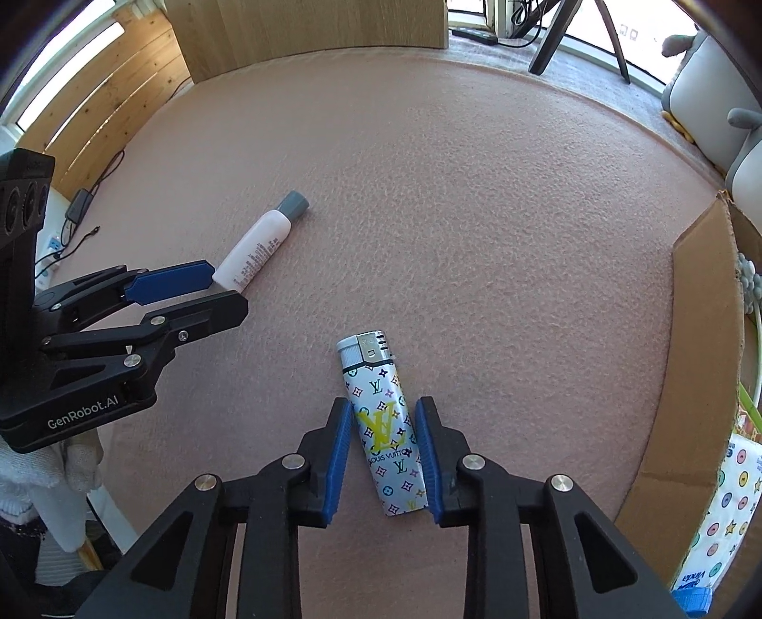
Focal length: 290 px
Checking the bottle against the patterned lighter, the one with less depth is the patterned lighter.
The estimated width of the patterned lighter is 2.2 cm.
